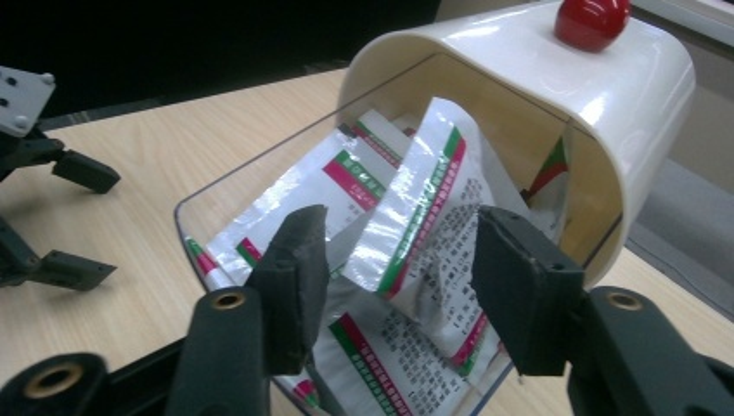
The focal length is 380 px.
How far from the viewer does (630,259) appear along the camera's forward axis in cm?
39.2

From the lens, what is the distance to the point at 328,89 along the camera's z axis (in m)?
0.497

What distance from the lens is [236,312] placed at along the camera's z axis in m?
0.063

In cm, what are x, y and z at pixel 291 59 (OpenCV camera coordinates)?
(-21.3, -42.2, 107.1)

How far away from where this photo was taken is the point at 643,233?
1.455 meters

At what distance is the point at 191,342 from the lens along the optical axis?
0.057 metres

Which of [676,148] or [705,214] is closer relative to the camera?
[676,148]

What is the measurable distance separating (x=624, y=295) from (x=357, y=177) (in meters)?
0.116

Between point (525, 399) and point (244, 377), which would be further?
point (525, 399)

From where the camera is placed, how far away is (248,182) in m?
0.159

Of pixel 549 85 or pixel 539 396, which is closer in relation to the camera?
pixel 549 85

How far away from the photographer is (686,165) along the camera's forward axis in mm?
1220

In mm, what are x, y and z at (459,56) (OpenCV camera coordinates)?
(32, -52, 130)

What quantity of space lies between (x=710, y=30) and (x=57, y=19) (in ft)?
4.962

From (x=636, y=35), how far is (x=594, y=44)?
0.055 m

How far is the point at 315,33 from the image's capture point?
1067mm
